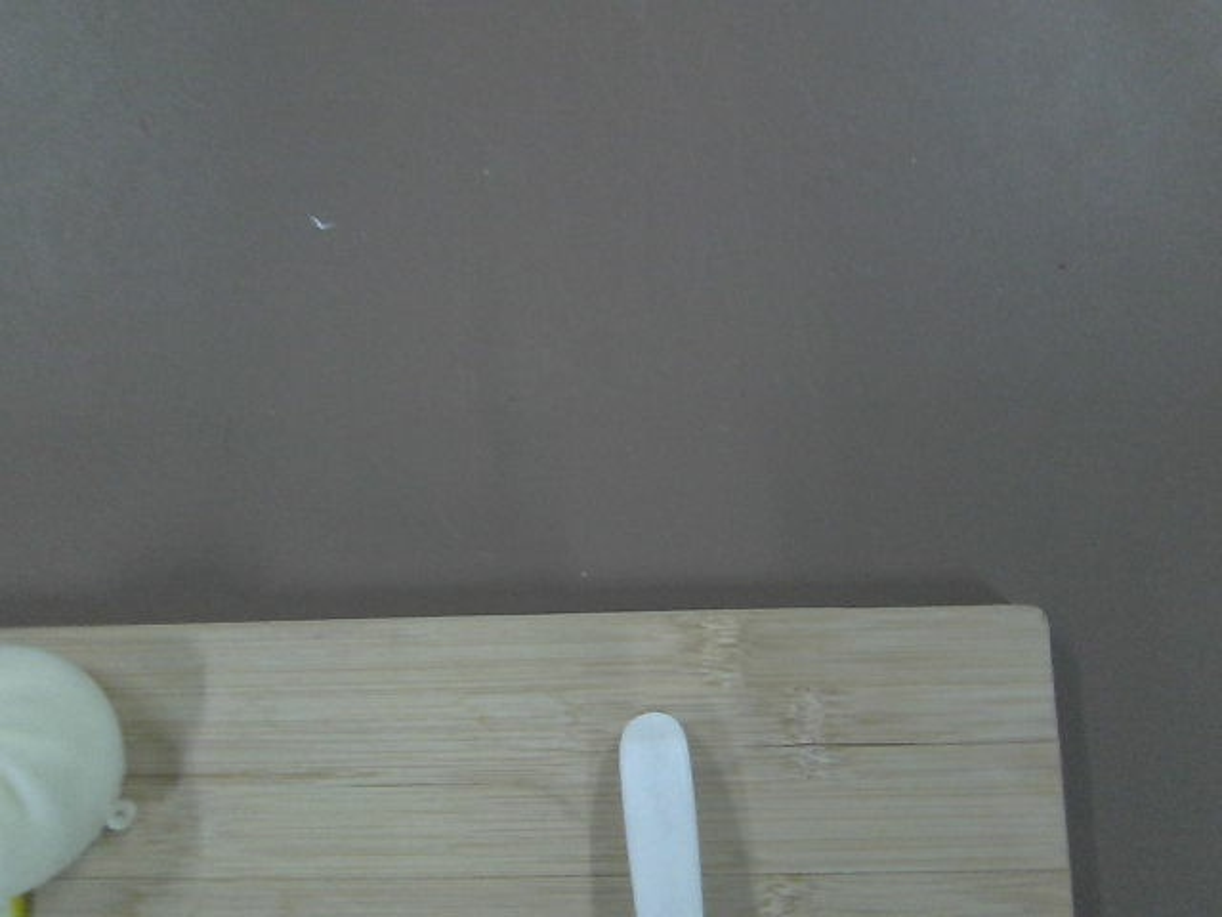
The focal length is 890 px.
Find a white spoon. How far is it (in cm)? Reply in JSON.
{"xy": [655, 763], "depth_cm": 21.6}
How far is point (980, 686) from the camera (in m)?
0.23
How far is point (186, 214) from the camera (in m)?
0.27
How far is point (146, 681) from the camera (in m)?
0.23
